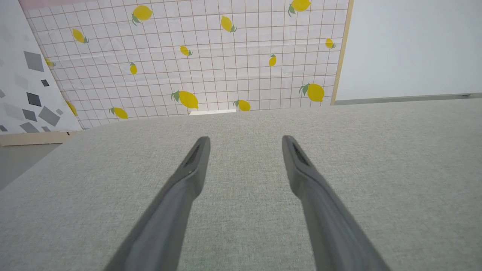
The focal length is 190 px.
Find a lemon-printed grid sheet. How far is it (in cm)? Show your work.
Position in the image: (154, 58)
Opposite edges: (50, 68), (341, 40)
Size in pixels = sqrt((341 - 50)^2 + (68 - 40)^2) = 292 px
Physical size: about 125.6 cm
Depth = focal length * physical size / size in pixels = 190 * 125.6 / 292 = 81.7 cm
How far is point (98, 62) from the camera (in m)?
0.77
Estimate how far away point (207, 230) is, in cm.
15.6
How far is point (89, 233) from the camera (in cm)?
16.0
